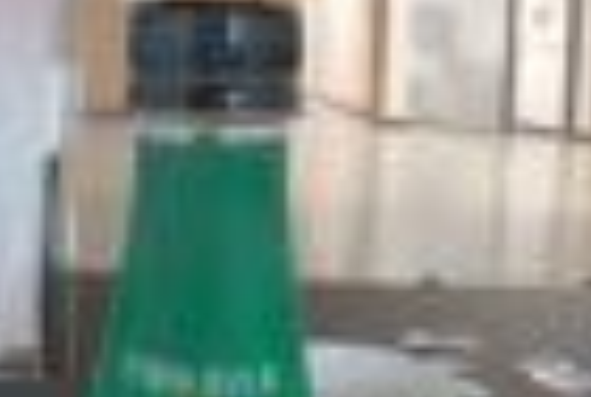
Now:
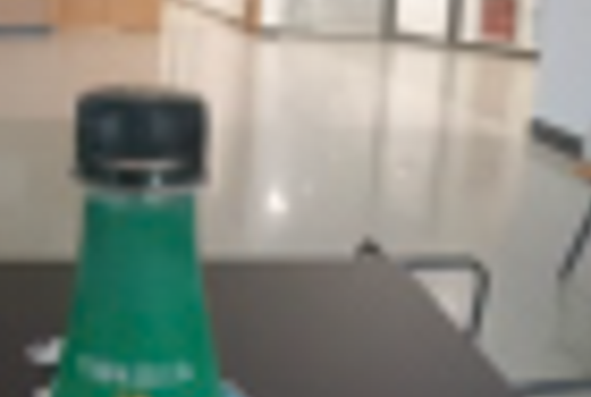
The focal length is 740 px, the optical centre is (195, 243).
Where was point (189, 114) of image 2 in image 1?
moved
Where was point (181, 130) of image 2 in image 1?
moved
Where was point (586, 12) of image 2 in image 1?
out of view
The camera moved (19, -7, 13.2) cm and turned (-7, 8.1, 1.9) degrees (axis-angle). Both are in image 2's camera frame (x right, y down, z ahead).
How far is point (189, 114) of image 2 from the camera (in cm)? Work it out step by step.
Same point in image 1: it moved, so can't triangulate
Depth ≈ 16.0 cm
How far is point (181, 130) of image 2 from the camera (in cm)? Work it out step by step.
Same point in image 1: it moved, so can't triangulate
Depth ≈ 15.8 cm
